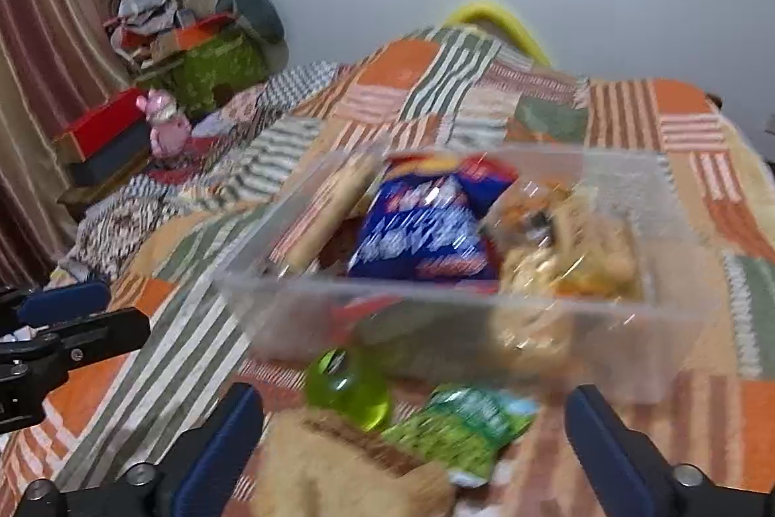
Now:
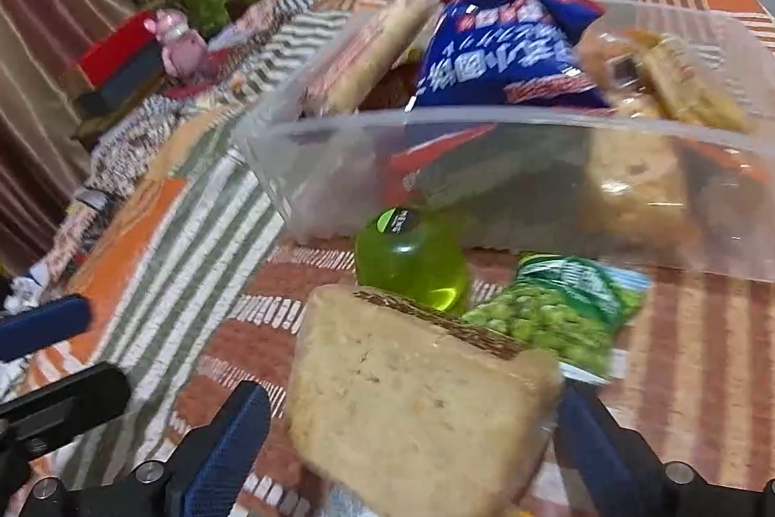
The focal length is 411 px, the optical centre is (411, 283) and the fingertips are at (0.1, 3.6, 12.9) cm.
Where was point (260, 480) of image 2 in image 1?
out of view
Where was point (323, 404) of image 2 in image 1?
[278, 496]
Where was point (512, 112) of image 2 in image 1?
[419, 290]
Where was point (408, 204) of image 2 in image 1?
[346, 345]
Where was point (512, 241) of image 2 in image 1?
[433, 371]
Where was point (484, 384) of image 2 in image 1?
[385, 491]
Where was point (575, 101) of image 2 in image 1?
[471, 278]
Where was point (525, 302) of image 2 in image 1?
[429, 425]
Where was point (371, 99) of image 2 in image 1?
[324, 252]
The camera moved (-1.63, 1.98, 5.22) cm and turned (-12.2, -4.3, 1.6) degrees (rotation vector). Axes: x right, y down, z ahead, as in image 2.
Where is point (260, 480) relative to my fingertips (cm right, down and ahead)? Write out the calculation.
In image 1: out of view, so can't triangulate
Depth by eye ≈ 13.9 cm
Right of the camera ≈ -5.9 cm
Down from the camera ≈ 7.7 cm
Offset = (right, down, depth) − fingertips = (-5.9, 7.7, 13.9) − (0.1, 3.6, 12.9) = (-6.0, 4.1, 1.0) cm
Would the fingertips close on that exact spot? no
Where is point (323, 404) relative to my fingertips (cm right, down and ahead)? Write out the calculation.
In image 1: (278, 496)
Lens distortion: too large to triangulate
Depth by eye ≈ 11.7 cm
Right of the camera ≈ -2.6 cm
Down from the camera ≈ 3.6 cm
Offset = (right, down, depth) − fingertips = (-2.6, 3.6, 11.7) − (0.1, 3.6, 12.9) = (-2.7, 0.0, -1.2) cm
Would the fingertips close on that exact spot? maybe
